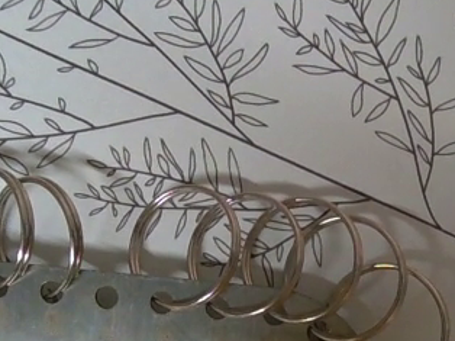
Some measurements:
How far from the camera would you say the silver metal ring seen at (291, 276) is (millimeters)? Roughly 106 millimeters
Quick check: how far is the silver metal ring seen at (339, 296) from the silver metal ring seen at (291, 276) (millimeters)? Roughly 10 millimeters
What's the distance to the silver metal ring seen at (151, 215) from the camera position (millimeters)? Roughly 108 millimeters
